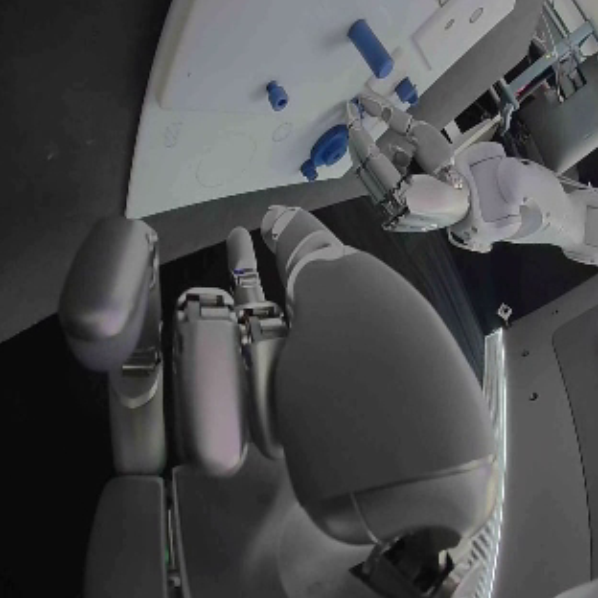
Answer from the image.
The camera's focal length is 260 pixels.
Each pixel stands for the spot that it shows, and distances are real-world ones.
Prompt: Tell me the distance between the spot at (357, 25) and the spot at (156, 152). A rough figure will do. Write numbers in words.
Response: Sixteen centimetres

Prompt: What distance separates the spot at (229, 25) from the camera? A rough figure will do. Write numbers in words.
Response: Ten centimetres

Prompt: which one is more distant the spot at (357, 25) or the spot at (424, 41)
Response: The spot at (424, 41)

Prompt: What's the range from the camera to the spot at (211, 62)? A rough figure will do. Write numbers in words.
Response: Eleven centimetres

